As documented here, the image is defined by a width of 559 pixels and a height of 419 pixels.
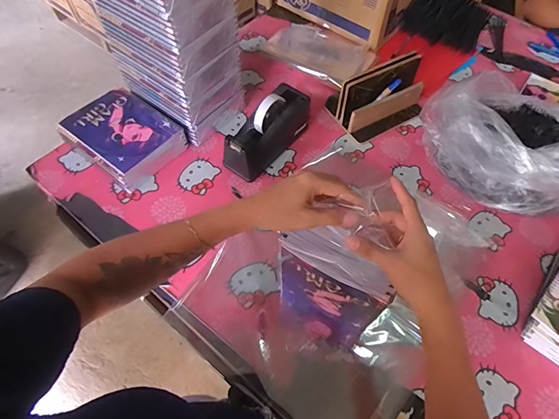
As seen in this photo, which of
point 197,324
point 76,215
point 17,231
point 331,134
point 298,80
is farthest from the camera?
point 17,231

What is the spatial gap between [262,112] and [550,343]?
63.2 cm

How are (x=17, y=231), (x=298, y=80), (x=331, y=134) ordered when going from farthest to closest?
1. (x=17, y=231)
2. (x=298, y=80)
3. (x=331, y=134)

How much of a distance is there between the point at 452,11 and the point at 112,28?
0.859m

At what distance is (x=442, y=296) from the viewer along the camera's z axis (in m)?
0.383

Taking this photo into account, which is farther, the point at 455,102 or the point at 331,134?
the point at 331,134

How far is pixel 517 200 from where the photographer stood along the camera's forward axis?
690mm

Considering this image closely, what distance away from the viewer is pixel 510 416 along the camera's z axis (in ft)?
1.824

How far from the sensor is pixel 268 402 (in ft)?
1.906

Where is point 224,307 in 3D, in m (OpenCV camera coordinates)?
(-0.091, 0.164, 0.635)

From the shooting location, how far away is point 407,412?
0.557 meters

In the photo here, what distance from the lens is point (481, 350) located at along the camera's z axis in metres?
0.605

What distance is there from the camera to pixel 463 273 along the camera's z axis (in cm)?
67.2

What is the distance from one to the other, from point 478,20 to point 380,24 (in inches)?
13.80

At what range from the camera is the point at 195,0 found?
0.590 meters

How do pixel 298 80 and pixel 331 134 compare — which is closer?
pixel 331 134

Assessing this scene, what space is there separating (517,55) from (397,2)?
366mm

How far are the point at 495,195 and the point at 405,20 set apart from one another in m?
0.592

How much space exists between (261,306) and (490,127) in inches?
19.80

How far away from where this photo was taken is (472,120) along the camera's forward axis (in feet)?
2.117

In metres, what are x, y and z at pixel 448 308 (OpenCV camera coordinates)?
(0.173, 0.101, 0.378)

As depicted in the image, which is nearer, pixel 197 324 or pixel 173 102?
pixel 197 324

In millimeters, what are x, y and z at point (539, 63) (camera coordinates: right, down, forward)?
(711, -398, 979)
